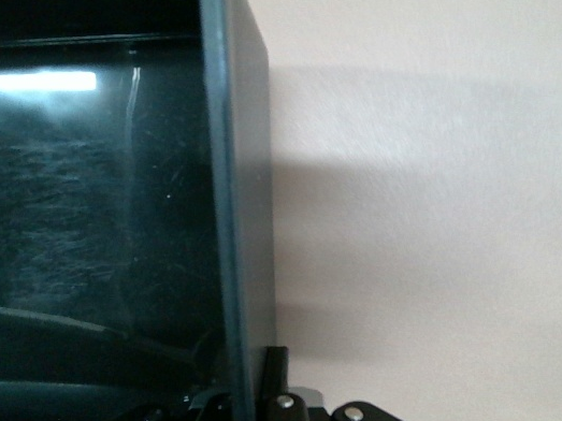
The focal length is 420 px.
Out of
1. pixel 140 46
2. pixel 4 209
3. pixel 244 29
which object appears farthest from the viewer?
pixel 4 209

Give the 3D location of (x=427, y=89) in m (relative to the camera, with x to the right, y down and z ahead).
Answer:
(0.067, -0.056, 0.190)

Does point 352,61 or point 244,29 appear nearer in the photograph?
point 244,29

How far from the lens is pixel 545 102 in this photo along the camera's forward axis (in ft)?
0.612

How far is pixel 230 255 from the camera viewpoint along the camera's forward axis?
0.093 m

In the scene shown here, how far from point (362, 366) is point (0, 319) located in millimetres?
192

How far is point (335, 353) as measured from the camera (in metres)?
0.211

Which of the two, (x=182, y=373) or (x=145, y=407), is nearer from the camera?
(x=145, y=407)

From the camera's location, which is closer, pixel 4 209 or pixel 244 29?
pixel 244 29

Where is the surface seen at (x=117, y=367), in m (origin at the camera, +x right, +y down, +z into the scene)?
(-0.086, 0.083, 0.219)

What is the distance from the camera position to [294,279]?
208mm

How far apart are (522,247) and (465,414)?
91 mm

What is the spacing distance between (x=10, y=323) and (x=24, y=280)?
0.026 m

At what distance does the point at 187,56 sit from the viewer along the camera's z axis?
0.190 metres

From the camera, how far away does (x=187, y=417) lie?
0.392 ft

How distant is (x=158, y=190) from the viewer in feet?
0.661

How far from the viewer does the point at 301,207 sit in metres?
0.203

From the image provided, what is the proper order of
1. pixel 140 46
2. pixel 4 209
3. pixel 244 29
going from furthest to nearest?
1. pixel 4 209
2. pixel 140 46
3. pixel 244 29

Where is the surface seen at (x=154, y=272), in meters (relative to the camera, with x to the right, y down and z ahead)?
(-0.063, 0.031, 0.208)

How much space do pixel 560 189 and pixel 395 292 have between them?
0.091 meters

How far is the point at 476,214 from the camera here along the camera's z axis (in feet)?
0.640

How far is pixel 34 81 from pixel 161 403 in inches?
6.75

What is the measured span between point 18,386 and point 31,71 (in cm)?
16.5
